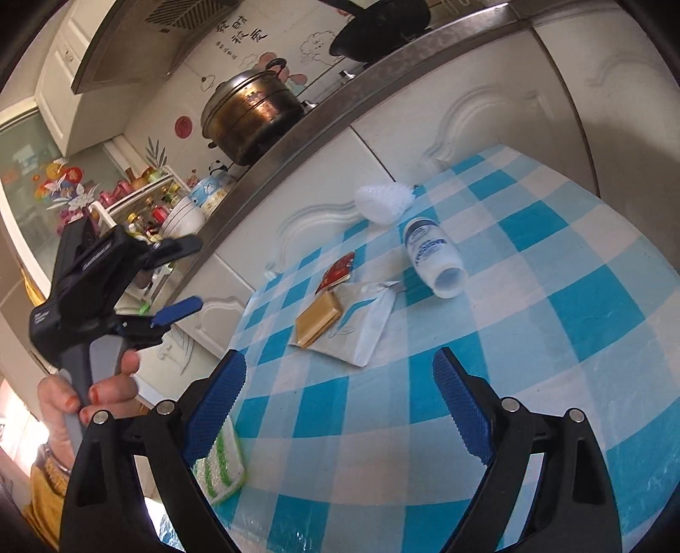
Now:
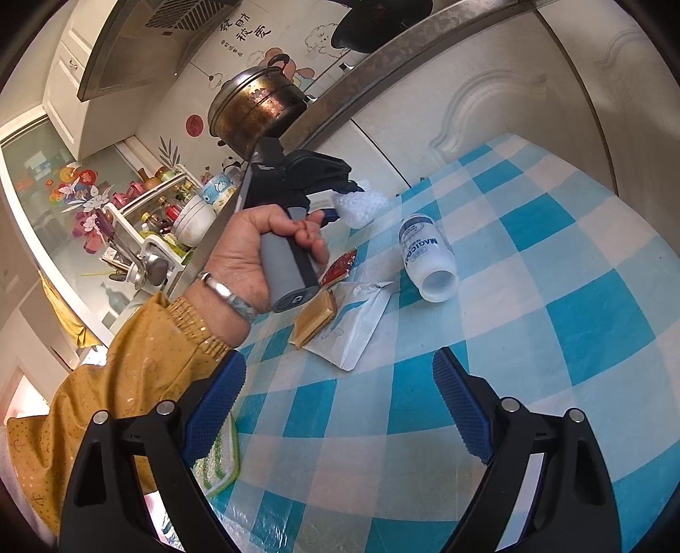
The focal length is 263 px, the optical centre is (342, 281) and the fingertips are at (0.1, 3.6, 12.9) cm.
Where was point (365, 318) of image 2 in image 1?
[374, 316]
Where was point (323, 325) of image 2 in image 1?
[329, 325]
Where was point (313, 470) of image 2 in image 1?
[333, 469]
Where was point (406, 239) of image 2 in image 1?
[415, 240]
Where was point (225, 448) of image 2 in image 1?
[230, 454]
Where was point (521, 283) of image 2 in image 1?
[524, 279]
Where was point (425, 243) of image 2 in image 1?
[435, 243]
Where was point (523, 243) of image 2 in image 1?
[523, 244]
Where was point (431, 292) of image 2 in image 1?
[442, 288]
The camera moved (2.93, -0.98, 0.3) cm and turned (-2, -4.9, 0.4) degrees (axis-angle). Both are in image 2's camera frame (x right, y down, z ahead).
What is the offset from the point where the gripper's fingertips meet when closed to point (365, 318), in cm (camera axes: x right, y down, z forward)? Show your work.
Match in image 1: (374, 316)
Lens distortion: small
With the camera's turn undone = (374, 316) rotated by (2, 4.9, -0.4) degrees = (397, 307)
Disparity in x = 397 - 365 = 32 px
Pixels from centre = 397 - 342 = 55 px
Depth = (focal length * move right - pixels from centre * move ahead) / disparity = (263 * 2.93 - 55 * 0.3) / 32 = (770.59 - 16.5) / 32 = 754.09 / 32 = 23.6 cm
Right of the camera = (x - centre x) * depth / focal length = (365 - 342) * 23.6 / 263 = 2.1 cm
Down from the camera = (y - centre y) * depth / focal length = (318 - 281) * 23.6 / 263 = 3.3 cm
Offset = (right, down, depth) - fingertips = (2.1, 3.3, 23.6) - (0.1, 3.6, 12.9) = (2.0, -0.3, 10.7) cm
Between the fingers? no
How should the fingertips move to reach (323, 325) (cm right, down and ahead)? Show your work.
Match in image 1: (329, 325)
Lens distortion: small
With the camera's turn undone = (329, 325) rotated by (2, 4.9, -0.4) degrees = (352, 316)
Disparity in x = 352 - 323 = 29 px
Pixels from centre = 352 - 342 = 10 px
Depth = (focal length * move right - pixels from centre * move ahead) / disparity = (263 * 2.93 - 10 * 0.3) / 29 = (770.59 - 3) / 29 = 767.59 / 29 = 26.5 cm
Right of the camera = (x - centre x) * depth / focal length = (323 - 342) * 26.5 / 263 = -1.9 cm
Down from the camera = (y - centre y) * depth / focal length = (325 - 281) * 26.5 / 263 = 4.4 cm
Offset = (right, down, depth) - fingertips = (-1.9, 4.4, 26.5) - (0.1, 3.6, 12.9) = (-2.0, 0.8, 13.6) cm
Between the fingers? no
